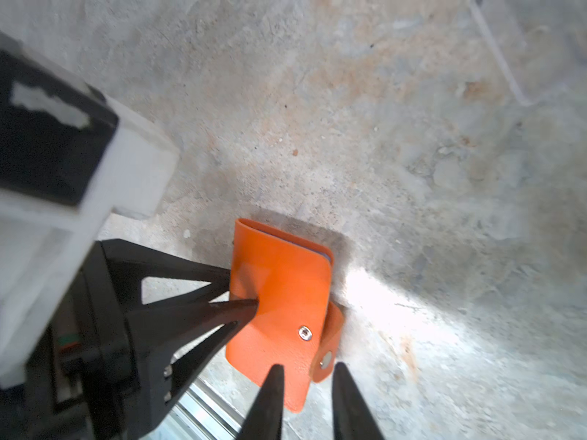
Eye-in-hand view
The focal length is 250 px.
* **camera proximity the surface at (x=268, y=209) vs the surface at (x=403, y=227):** The surface at (x=403, y=227)
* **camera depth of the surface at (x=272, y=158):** 0.158 m
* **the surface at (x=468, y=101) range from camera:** 0.105 m
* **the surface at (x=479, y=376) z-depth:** 0.115 m
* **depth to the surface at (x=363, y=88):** 0.125 m
